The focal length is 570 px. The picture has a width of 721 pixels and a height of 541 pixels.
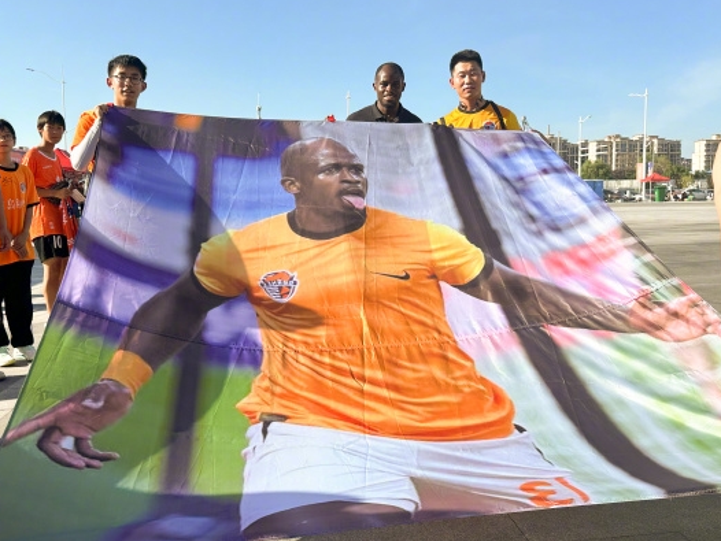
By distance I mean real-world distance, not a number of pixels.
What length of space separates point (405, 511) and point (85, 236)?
5.66 ft

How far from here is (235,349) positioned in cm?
243

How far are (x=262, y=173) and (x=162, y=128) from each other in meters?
0.57

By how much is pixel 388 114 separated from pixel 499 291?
5.50 feet

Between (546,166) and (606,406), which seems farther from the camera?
(546,166)

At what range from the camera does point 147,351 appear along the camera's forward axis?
89.7 inches

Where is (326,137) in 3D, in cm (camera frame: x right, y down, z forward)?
(-19, -75, 316)

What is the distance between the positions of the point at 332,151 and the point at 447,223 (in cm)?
74

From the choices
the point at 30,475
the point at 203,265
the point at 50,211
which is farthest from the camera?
the point at 50,211

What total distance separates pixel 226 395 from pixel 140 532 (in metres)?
0.67

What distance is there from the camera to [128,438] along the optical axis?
195cm

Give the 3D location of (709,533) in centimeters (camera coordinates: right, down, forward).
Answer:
(123, 93, 218)

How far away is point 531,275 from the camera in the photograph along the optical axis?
2.96 metres

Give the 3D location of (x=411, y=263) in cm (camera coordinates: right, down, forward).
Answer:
(25, -4, 288)

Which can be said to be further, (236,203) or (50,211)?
(50,211)

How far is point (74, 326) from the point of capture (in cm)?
222

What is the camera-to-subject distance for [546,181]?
3.33m

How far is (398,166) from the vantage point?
126 inches

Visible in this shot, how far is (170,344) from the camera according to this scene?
235 centimetres

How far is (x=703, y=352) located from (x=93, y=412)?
100 inches

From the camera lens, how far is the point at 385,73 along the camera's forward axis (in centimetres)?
384

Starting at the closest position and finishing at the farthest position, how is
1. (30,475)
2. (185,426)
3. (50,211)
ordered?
(30,475) < (185,426) < (50,211)

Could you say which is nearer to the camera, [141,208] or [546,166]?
[141,208]
